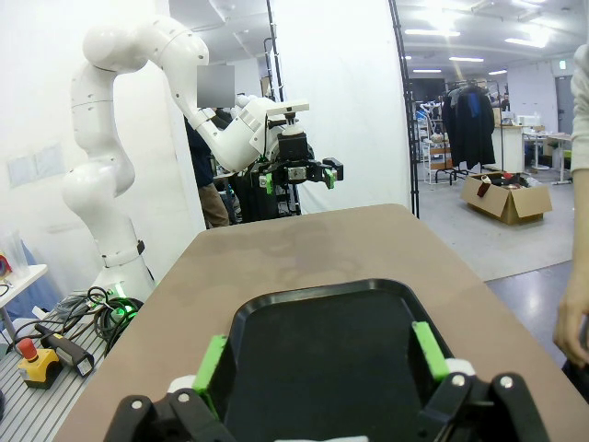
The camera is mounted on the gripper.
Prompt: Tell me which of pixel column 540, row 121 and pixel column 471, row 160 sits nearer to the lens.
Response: pixel column 471, row 160

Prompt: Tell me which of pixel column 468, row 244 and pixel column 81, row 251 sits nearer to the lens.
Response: pixel column 81, row 251

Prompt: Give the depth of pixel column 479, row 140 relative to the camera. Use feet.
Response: 11.7ft

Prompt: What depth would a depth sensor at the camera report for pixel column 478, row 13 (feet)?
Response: 11.4ft

